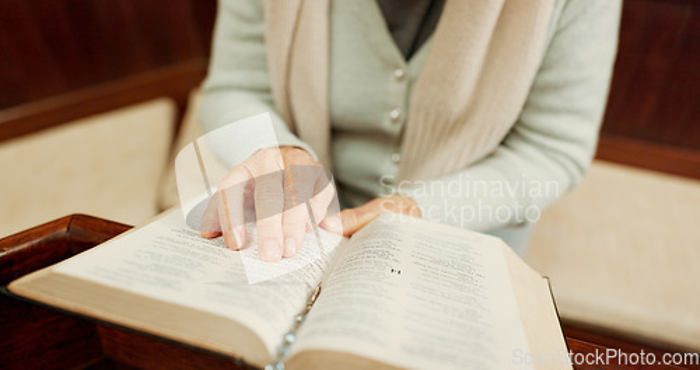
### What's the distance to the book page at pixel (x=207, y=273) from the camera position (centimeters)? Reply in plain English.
Estimated at 29.7 cm.

